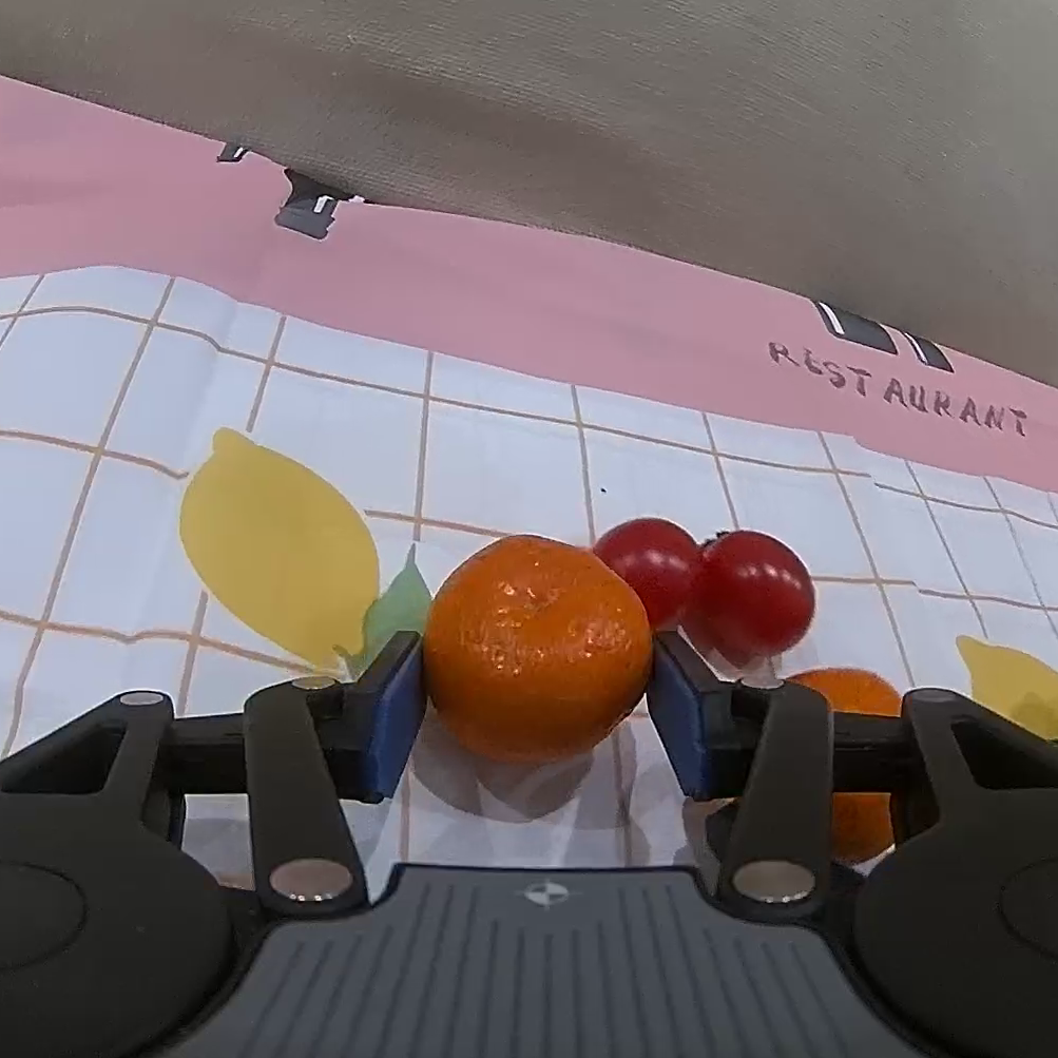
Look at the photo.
Q: If the robot turns its camera a little to the right, does the yellow lemon @ (274, 542) move toward the middle of the view?
A: yes
B: no
A: B
Q: Suppose the yellow lemon @ (274, 542) slid a tiny bit right within the picture. Would its on-screen distance from the mandarin @ (538, 642) grow?
A: no
B: yes
A: A
